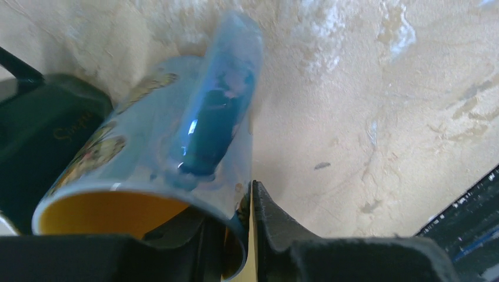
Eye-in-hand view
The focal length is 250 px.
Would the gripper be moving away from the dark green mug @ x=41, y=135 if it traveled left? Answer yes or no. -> no
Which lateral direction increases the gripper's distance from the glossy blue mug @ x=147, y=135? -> right
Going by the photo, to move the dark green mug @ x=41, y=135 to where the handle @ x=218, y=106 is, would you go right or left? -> right
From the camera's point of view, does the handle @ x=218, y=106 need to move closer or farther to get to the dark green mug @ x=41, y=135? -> farther
